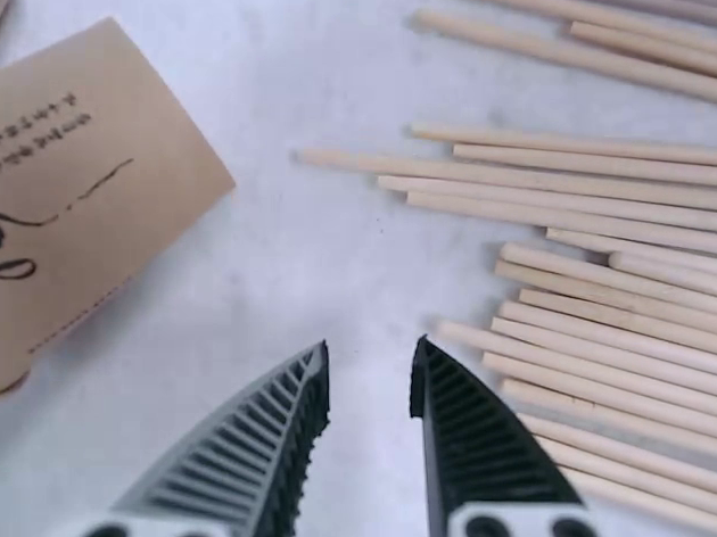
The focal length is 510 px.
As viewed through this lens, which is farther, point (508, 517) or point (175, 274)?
point (175, 274)

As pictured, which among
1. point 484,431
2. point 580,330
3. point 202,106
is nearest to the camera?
point 484,431

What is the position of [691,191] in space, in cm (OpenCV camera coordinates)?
(9.3, -2.1, 14.4)

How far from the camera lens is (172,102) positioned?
12.4cm

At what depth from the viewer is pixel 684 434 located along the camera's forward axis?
0.137 meters

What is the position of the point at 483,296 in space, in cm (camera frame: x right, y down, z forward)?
(3.7, 0.8, 15.2)

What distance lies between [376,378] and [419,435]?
0.020 metres

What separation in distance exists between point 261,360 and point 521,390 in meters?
0.077

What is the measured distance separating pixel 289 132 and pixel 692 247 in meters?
0.123

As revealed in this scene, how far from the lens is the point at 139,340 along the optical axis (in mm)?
165

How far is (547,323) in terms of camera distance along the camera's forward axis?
14.6cm

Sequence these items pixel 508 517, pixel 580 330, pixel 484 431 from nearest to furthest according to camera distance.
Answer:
pixel 508 517
pixel 484 431
pixel 580 330

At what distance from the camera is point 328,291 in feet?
0.520

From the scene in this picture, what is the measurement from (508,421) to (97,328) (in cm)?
13.3

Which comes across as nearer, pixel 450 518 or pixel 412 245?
pixel 450 518

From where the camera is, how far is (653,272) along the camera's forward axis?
0.142m

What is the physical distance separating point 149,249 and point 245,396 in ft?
0.169

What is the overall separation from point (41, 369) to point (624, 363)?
0.179 meters

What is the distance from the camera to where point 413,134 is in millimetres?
160

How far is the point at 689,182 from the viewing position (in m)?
0.144

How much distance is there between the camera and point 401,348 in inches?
6.03

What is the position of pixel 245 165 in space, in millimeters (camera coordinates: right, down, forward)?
(-37, -34, 168)

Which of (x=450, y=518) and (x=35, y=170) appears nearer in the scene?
(x=450, y=518)
